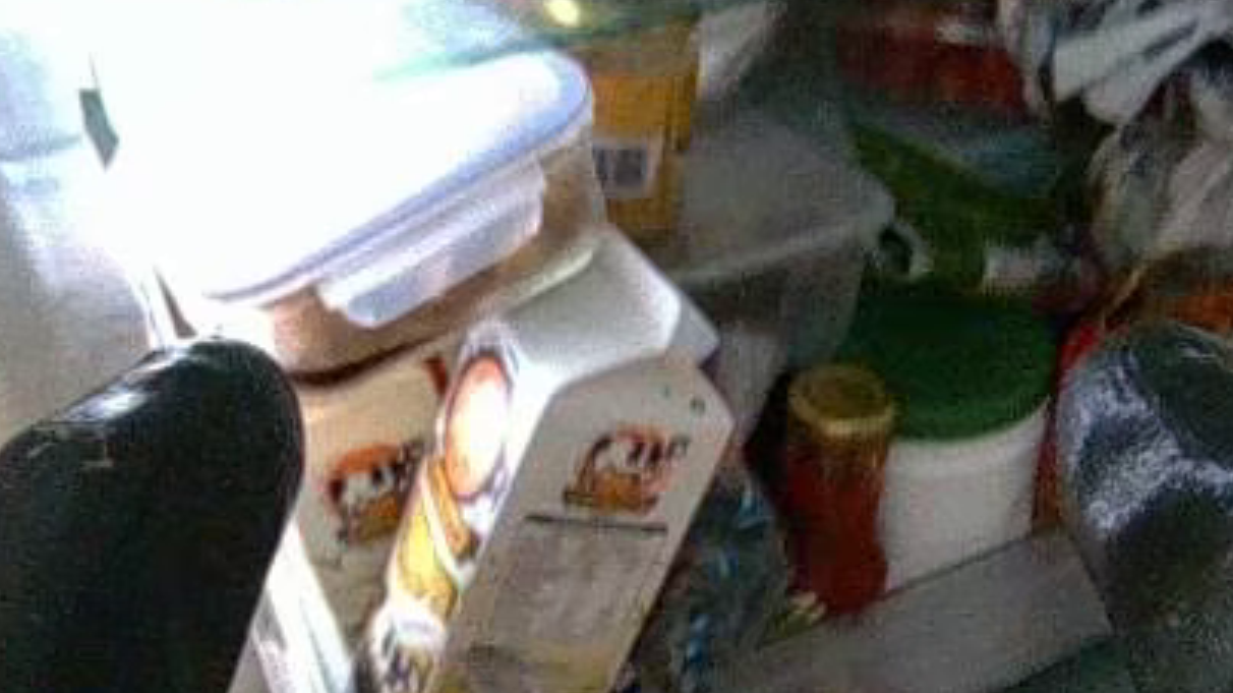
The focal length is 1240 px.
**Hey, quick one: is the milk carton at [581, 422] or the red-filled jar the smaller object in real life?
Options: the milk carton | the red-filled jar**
the red-filled jar

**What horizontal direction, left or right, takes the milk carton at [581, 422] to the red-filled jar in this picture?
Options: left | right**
right

